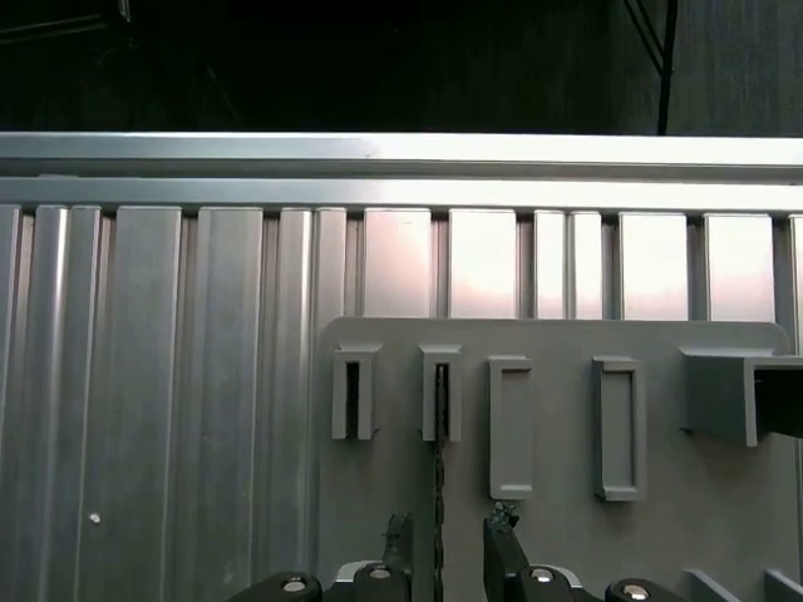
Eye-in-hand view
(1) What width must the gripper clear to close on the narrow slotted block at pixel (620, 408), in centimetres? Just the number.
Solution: 2.0
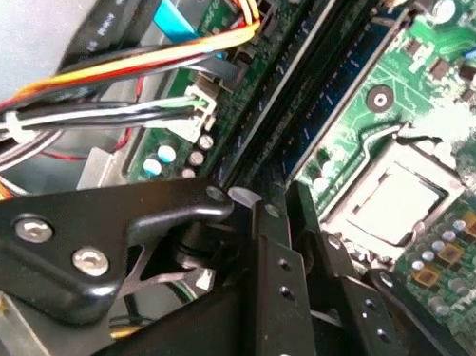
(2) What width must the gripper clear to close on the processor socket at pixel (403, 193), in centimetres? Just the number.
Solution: 5.5
